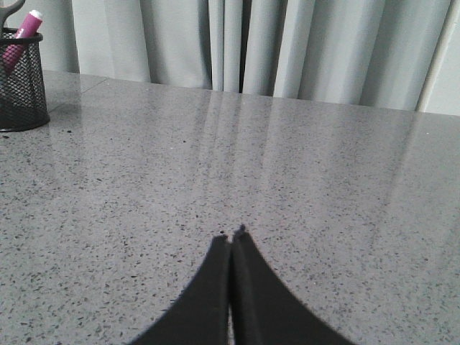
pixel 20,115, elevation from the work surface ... 0.015 m
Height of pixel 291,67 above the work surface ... 0.050 m
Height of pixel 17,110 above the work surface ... 0.021 m
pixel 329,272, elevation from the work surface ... 0.000 m
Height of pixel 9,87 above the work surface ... 0.046 m
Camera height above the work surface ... 0.158 m
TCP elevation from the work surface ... 0.079 m
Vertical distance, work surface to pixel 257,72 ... 0.032 m
